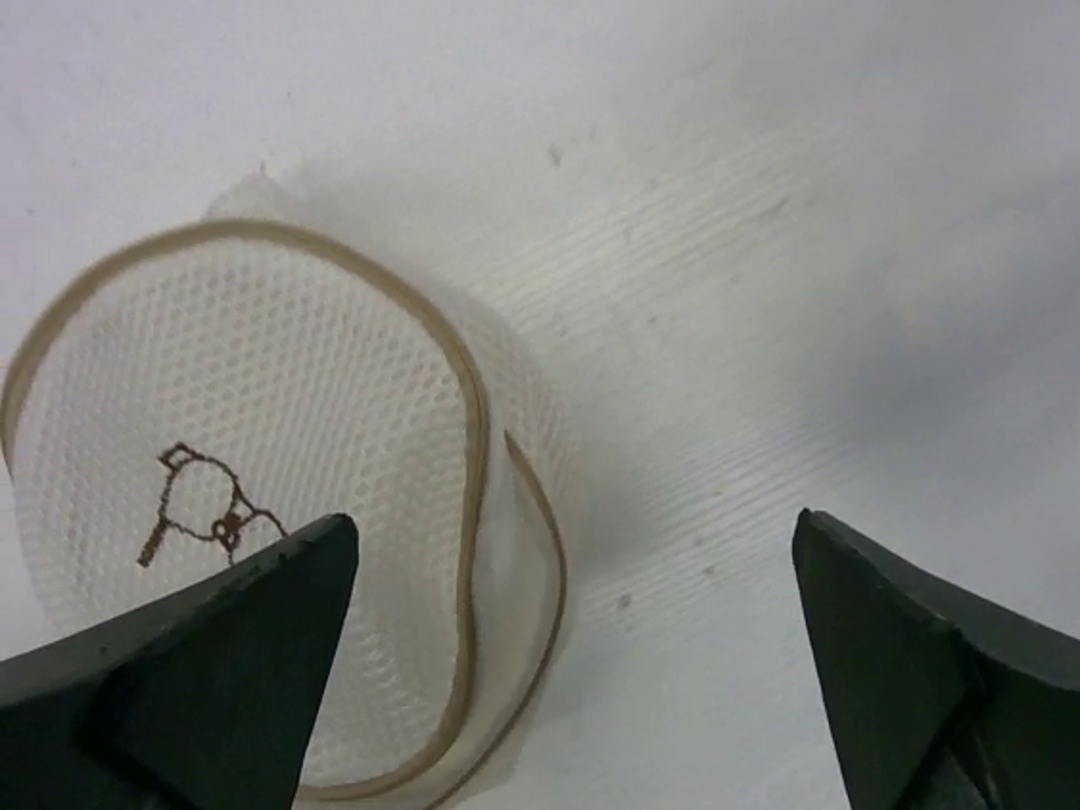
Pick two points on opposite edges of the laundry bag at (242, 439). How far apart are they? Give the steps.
Actual size: about 18.8 cm
Edge pixels: (69, 287), (531, 695)
Size in pixels = sqrt((531 - 69)^2 + (695 - 287)^2) = 616 px
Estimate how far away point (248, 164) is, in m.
0.250
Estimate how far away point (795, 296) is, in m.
0.265
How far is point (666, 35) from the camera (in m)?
0.261
